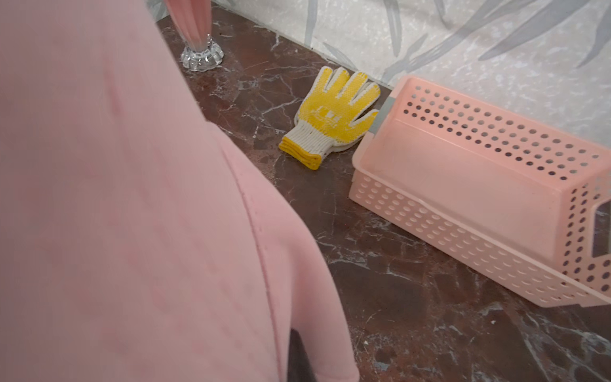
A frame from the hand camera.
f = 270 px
[INFO] camera range to the spot at [437, 178]: 45.9 cm
[INFO] camera range to the spot at [270, 371]: 7.1 cm
[INFO] the spot at [282, 54] depth estimate: 59.8 cm
[INFO] direct distance the spot at [270, 371]–the spot at [577, 336]: 45.8 cm
[INFO] the spot at [577, 336]-the spot at [556, 59] closer to camera: the spot at [577, 336]
[INFO] Distance (the spot at [566, 8], the spot at [282, 54]): 44.7 cm
